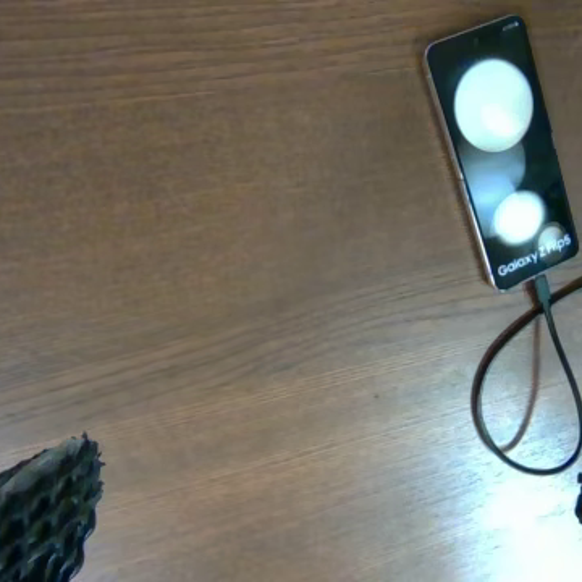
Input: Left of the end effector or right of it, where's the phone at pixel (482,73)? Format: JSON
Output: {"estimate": "right"}
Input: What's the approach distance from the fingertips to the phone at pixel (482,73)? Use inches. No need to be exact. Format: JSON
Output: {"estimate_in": 11}
